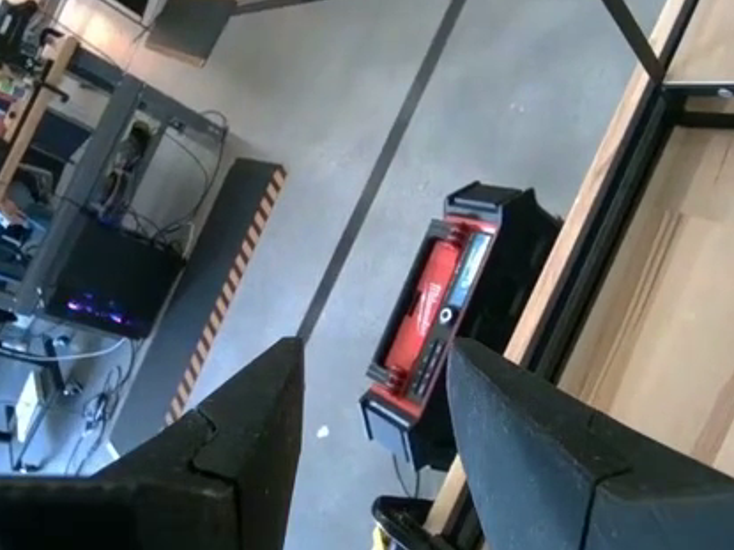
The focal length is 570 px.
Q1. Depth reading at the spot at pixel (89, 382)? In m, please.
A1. 3.25 meters

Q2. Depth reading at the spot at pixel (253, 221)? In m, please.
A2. 2.54 meters

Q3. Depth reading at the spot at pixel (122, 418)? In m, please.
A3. 2.82 meters

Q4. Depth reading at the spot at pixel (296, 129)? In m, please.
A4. 2.54 meters

